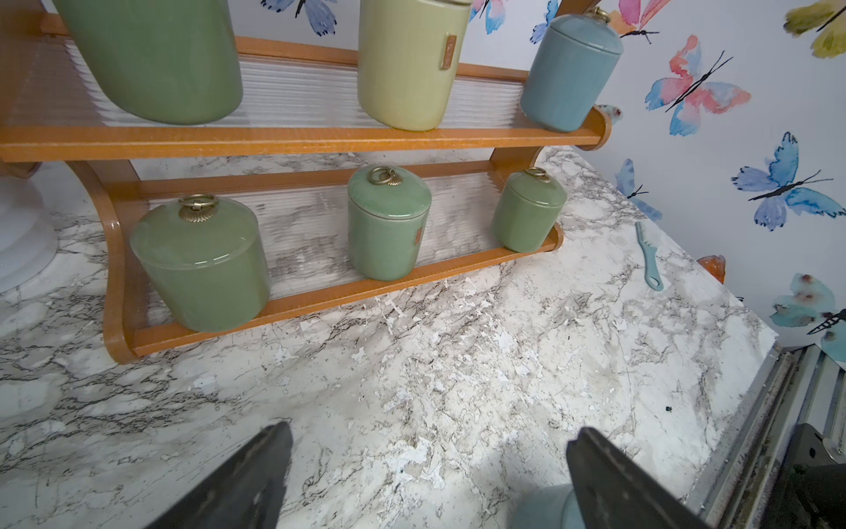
vertical distance from gripper axis to the sage green canister near (195, 241) (tool frame), in mm? -> up by 14 millimetres
Specify the displacement of the fingertips to the pale blue canister near (580, 50), resolved along the gripper's left-right, up-down and forward-back axes. [mm] -> right by 139 millimetres; up by 133 millimetres; forward by 261 millimetres
I need to center on the sage green canister near (195, 241). Shift left or right? -> left
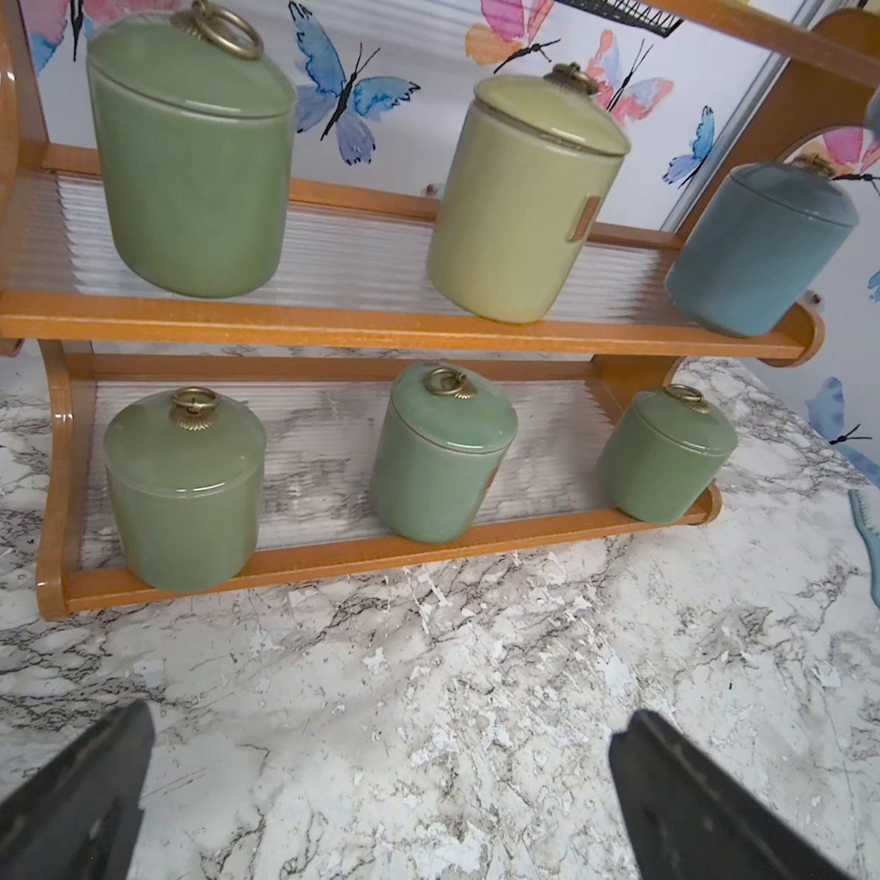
vertical distance from gripper axis to the cream-yellow canister near (540, 154) (tool frame), in mm? -> up by 98 millimetres
Specify the displacement of the fingertips to the blue jar near (779, 218), resolved along the gripper's left-right, up-down and forward-back axes. [mm] -> right by 227 millimetres; up by 71 millimetres; forward by 242 millimetres
I need to center on the sage green canister near (188, 441). Shift left or right? -> left
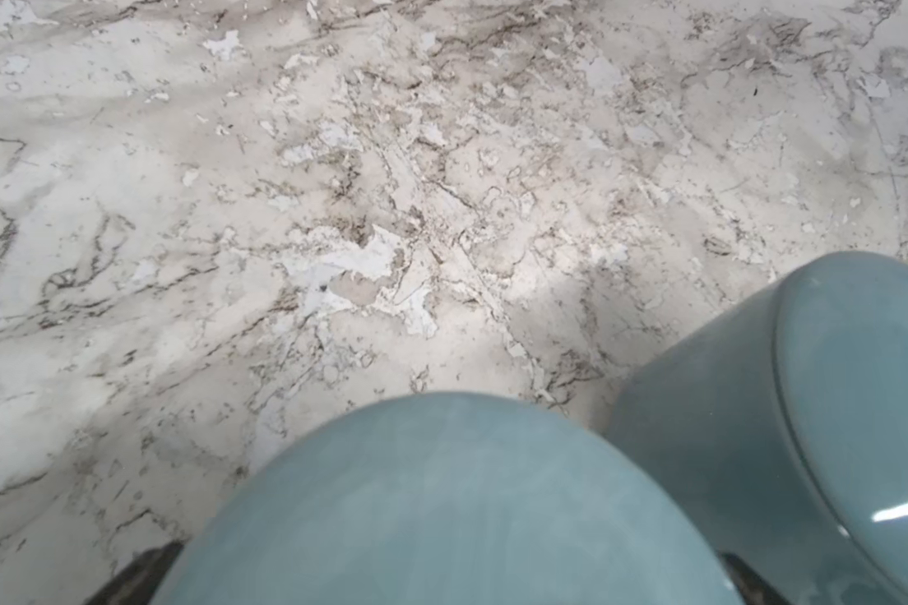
vertical distance from gripper axis to the pale blue canister near (854, 430) (tool frame), in mm? -> up by 15 millimetres
I need to center on the pale blue canister near (854, 430). Shift left or right? -> right
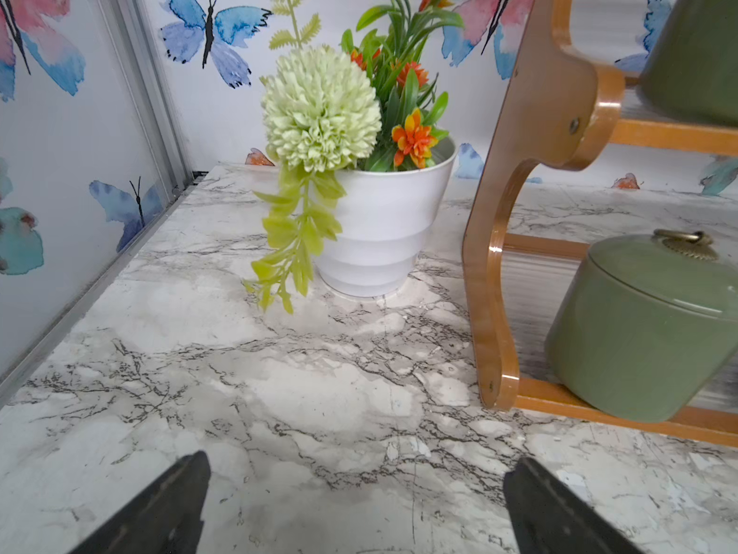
vertical distance from gripper axis to the flower pot near (385, 213) (tool frame), in mm? -> up by 34 millimetres
I need to center on the sage green canister near (662, 307). Shift left or right? -> right
